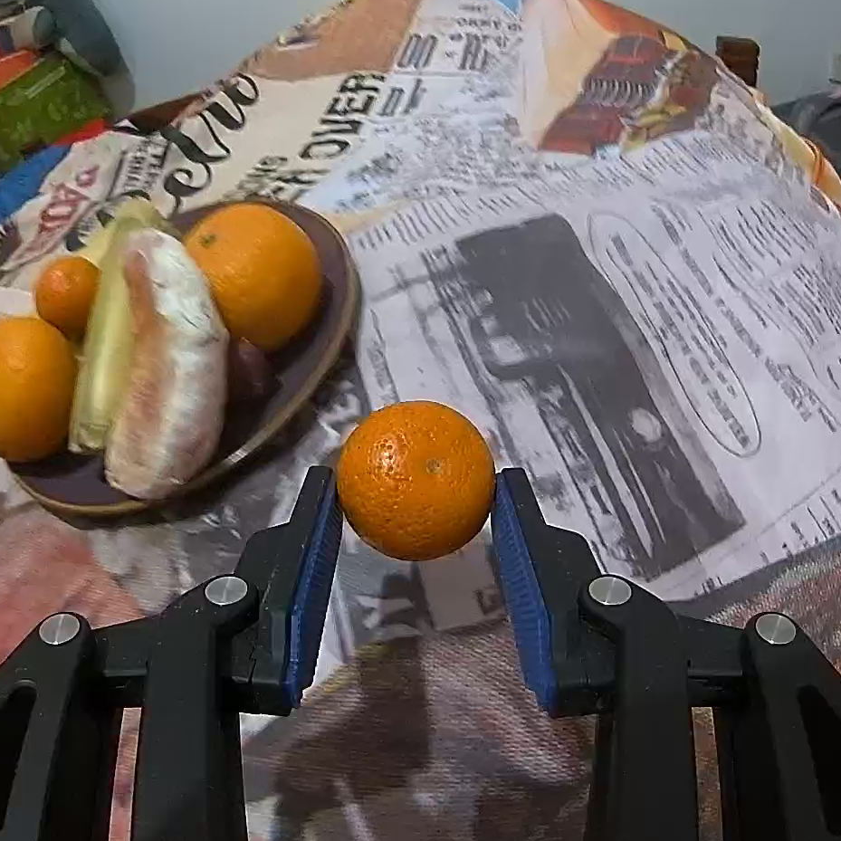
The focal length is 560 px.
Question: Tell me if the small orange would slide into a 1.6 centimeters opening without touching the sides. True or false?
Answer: False

